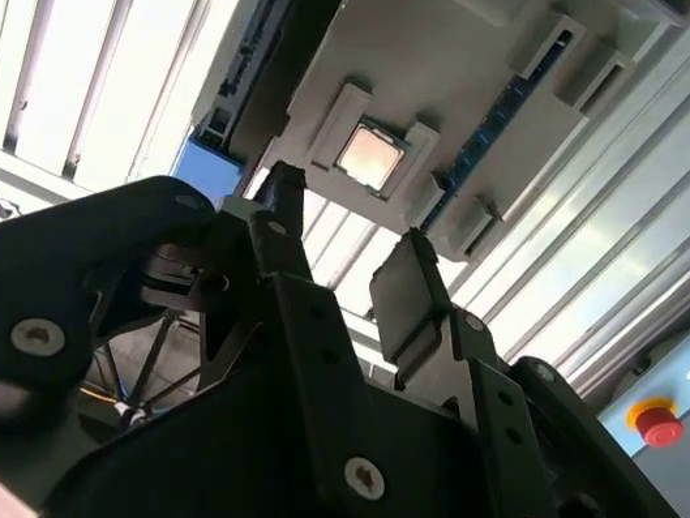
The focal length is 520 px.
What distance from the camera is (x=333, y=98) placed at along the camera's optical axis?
0.306 metres

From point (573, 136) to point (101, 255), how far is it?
32.0cm

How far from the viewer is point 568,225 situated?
0.368m

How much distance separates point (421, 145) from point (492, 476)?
26.0 cm

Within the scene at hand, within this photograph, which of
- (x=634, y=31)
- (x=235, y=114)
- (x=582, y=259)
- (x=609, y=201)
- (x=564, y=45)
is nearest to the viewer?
(x=235, y=114)

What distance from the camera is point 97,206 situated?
3.58 inches

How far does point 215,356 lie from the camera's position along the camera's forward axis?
4.09 inches

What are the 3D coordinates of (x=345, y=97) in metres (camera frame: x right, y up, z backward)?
(0.000, 0.093, -0.298)

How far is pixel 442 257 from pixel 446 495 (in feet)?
1.017

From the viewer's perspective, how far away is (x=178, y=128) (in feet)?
1.059

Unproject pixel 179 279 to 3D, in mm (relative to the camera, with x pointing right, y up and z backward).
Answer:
(-33, -4, -103)

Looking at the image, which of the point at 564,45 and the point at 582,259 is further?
the point at 582,259

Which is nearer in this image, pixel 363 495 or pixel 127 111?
pixel 363 495

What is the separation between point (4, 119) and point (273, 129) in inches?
9.84

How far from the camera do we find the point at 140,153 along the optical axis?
0.332m

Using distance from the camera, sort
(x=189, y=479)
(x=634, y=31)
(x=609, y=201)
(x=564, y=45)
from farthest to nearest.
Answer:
(x=609, y=201) > (x=634, y=31) > (x=564, y=45) > (x=189, y=479)

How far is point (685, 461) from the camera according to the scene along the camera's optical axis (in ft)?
1.479

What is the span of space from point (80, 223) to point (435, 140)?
10.07 inches

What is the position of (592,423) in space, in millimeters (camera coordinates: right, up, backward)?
(51, -34, -108)

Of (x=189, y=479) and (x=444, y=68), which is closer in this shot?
(x=189, y=479)

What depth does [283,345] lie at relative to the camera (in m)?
0.081

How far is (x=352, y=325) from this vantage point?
0.410 meters

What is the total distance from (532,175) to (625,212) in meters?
0.078
